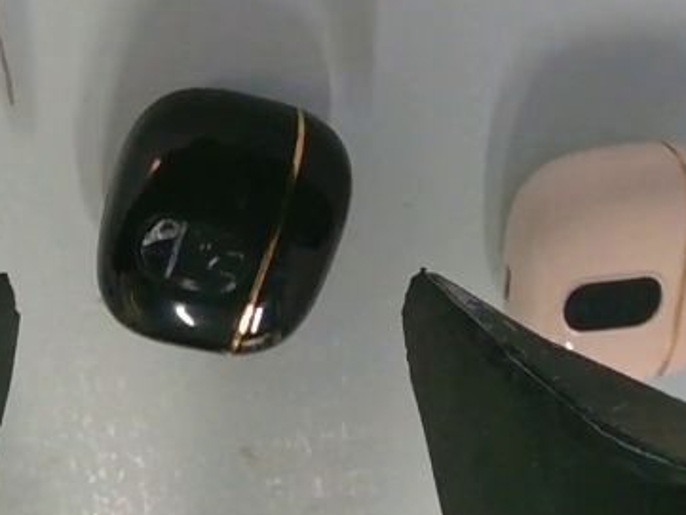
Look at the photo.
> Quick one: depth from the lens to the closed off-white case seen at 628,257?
166 mm
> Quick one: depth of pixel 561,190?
167 mm
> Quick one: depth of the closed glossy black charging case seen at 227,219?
145 mm
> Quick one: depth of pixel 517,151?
176 mm
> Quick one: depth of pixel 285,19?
152 mm
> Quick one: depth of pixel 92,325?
179 mm
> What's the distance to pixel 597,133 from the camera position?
178 mm
